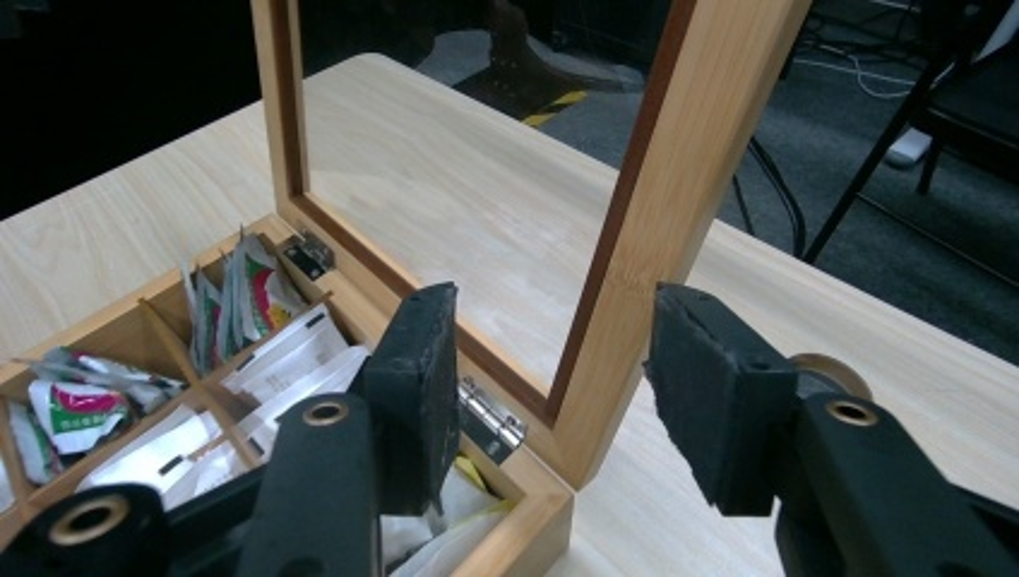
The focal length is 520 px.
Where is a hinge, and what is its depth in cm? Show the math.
Location: (493, 426)
Edge pixels: (468, 434), (498, 403)
Span in the image = sqrt((498 - 468)^2 + (434 - 403)^2) = 43 px
True span ≈ 1.8 cm
Distance from the camera = focal length * true span / span in the image = 520 * 1.8 / 43 = 21.8 cm
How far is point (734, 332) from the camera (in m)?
0.078
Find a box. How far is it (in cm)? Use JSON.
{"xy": [606, 236], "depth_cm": 14.4}
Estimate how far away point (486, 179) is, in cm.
18.5
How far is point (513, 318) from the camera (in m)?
0.197
